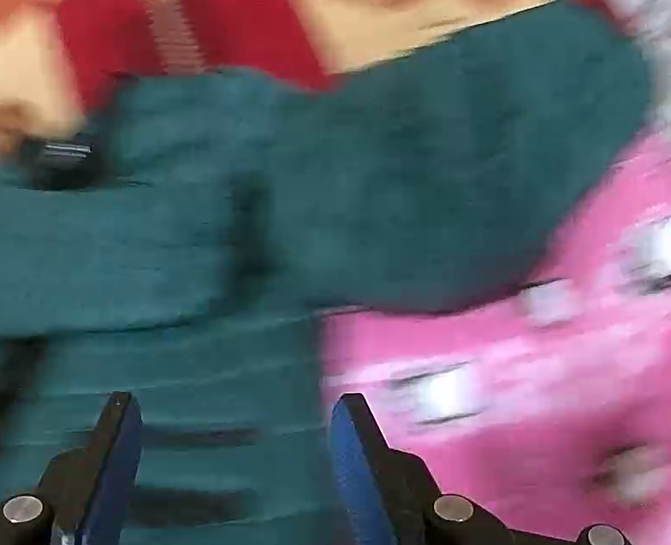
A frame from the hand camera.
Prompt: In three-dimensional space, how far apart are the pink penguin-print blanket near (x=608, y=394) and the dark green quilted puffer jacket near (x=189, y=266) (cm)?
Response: around 31.4 cm

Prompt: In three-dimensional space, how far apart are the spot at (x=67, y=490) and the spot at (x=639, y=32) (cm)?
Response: around 52.2 cm

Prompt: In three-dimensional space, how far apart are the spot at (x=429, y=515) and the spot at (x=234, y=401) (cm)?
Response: around 23.3 cm

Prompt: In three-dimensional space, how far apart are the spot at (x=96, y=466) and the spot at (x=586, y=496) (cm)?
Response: around 23.2 cm

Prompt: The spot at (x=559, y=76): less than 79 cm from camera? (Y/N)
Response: Y

